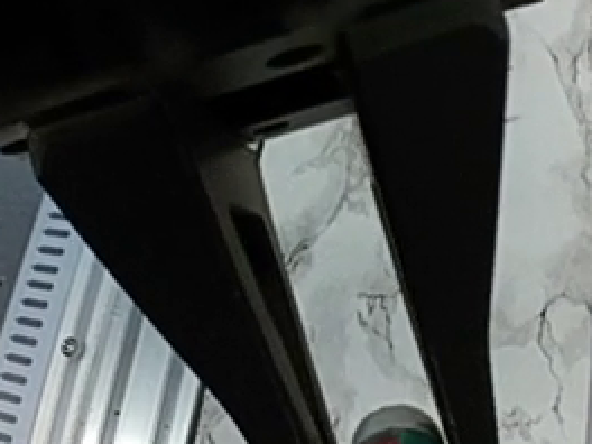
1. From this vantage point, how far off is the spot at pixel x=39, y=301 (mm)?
413 millimetres.
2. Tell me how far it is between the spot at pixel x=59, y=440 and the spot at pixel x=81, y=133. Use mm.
323 millimetres.
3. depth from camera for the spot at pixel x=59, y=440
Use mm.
376 millimetres.
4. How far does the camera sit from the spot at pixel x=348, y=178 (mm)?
391 millimetres.
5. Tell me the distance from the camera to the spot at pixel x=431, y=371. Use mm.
106 millimetres.
